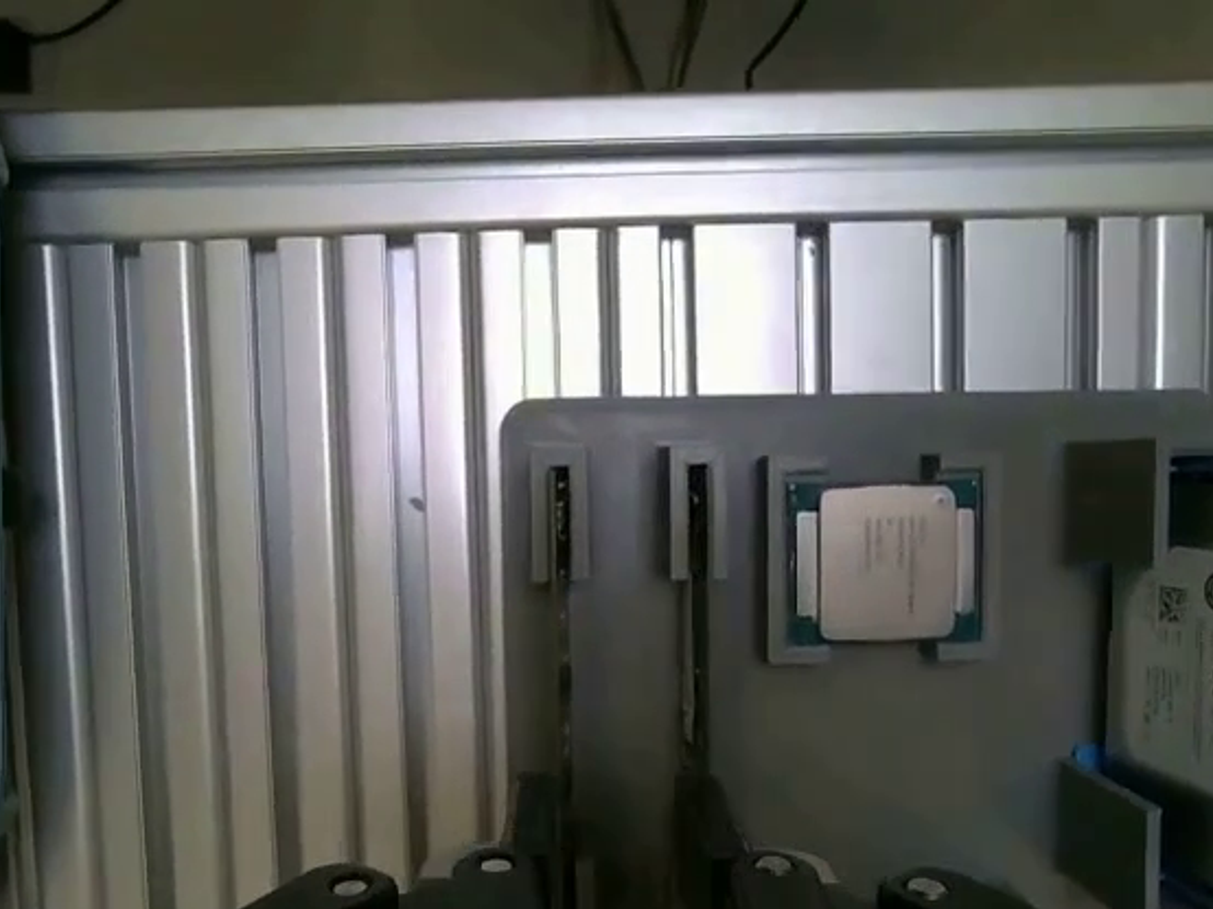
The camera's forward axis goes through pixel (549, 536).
Tell me the x, y and z of the square silver processor chip as seen from the camera, in millimeters, with x right, y down, z forward. (91, 0, 233)
